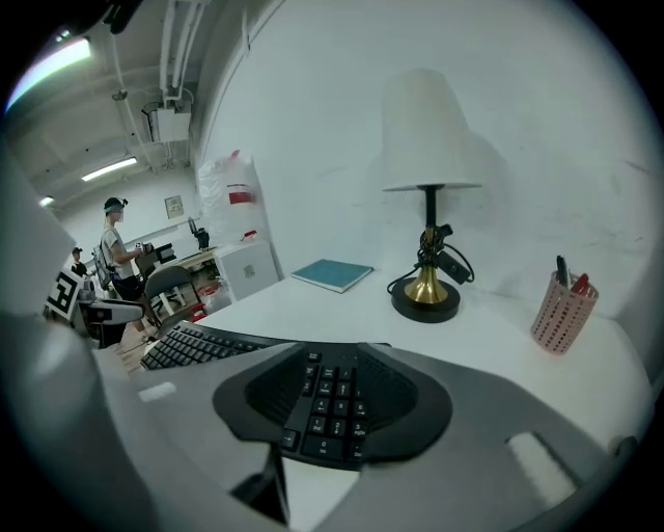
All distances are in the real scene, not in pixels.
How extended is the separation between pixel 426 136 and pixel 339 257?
0.421 m

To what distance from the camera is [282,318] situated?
0.307 m

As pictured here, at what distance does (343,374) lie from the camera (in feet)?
0.503

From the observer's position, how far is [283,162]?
0.567 m

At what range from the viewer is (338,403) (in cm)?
12.2

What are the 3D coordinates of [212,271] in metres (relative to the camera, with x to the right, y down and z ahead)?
(-3.231, 0.225, 3.665)

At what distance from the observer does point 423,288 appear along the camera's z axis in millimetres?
255

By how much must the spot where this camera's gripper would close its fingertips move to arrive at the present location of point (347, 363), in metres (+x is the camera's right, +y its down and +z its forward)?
(0.026, 0.066, 0.061)

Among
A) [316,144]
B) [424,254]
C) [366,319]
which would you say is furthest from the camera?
[316,144]

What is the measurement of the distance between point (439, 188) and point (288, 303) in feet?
1.231

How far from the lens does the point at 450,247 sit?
0.850 ft

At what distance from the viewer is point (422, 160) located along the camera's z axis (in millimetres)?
155

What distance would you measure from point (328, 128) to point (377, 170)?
0.215 m

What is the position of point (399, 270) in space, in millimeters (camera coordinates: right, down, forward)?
(184, 19, 399)

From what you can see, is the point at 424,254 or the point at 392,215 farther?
the point at 392,215

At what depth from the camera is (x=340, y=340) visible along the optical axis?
236mm

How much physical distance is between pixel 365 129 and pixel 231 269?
80.8 centimetres

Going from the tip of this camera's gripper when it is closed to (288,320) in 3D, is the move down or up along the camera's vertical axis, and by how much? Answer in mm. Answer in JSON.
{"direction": "down", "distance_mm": 62}

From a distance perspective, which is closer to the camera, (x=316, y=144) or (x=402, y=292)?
(x=402, y=292)

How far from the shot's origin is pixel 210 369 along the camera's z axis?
0.187 ft

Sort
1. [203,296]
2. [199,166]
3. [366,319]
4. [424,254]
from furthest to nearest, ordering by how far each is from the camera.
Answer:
[199,166] > [203,296] > [366,319] > [424,254]

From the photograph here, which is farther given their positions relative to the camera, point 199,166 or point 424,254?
point 199,166

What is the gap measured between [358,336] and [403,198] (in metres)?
0.309

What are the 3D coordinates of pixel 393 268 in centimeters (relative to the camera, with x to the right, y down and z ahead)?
(17.1, 1.4, 41.1)

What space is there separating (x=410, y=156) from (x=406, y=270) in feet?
0.941

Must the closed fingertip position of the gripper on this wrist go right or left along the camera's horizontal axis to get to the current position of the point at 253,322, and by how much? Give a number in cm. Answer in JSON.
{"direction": "left", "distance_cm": 15.8}

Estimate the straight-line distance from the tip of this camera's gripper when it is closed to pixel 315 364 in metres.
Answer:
0.094
